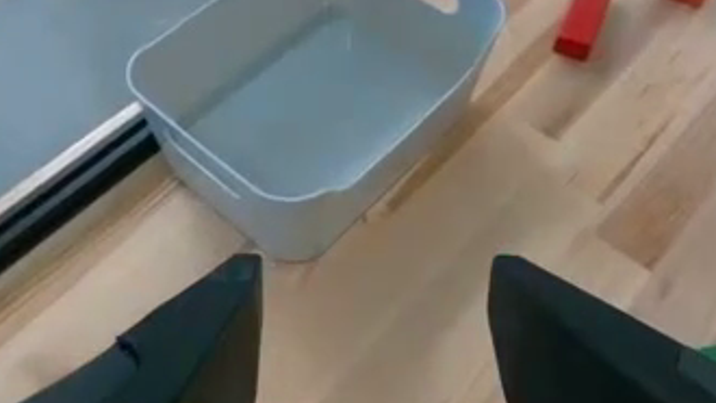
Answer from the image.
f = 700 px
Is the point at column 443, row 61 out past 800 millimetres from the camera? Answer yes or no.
no
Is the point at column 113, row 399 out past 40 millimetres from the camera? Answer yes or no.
yes
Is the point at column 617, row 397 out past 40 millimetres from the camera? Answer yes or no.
yes
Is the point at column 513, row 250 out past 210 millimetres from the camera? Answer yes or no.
yes
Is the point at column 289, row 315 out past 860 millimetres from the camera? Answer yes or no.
no
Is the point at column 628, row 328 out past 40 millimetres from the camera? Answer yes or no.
yes
